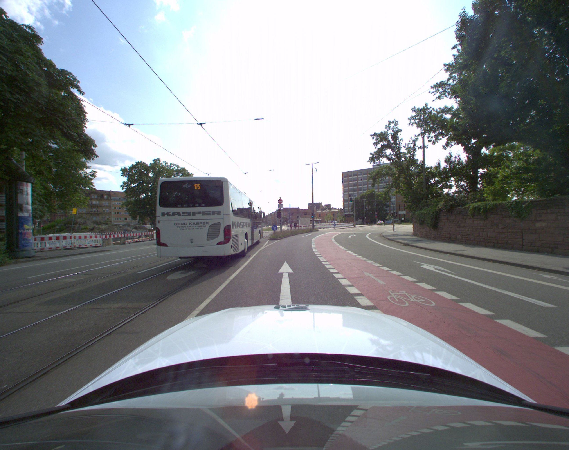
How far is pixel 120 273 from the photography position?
7.19 meters

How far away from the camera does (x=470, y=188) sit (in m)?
25.1

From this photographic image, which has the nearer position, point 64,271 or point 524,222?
point 64,271

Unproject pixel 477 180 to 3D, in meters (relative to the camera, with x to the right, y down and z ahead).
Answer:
(21.83, -4.92, 24.61)

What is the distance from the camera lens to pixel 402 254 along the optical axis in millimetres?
10644

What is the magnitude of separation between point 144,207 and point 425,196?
212 ft

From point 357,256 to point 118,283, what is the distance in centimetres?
883

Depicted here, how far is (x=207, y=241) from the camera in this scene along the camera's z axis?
282 inches

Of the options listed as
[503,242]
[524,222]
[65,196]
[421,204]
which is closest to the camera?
[524,222]

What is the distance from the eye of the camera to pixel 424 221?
19136 mm

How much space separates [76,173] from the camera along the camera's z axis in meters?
27.6

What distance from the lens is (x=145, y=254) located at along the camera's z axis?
1203cm

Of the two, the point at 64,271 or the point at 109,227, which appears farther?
the point at 109,227

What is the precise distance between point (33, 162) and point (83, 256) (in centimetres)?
582

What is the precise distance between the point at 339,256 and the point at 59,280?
32.4 ft

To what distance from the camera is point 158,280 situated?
19.5ft

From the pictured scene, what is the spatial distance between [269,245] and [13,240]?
13544 mm

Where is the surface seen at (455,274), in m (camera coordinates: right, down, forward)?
(4.95, 1.49, 6.30)

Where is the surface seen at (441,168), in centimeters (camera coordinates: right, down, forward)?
(1928, -687, 2679)

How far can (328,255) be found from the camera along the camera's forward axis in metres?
10.3

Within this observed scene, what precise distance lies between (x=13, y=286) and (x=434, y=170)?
3752cm

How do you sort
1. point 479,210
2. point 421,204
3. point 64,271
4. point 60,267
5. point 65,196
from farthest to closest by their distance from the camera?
point 65,196 → point 421,204 → point 479,210 → point 60,267 → point 64,271

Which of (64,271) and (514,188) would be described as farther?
(514,188)
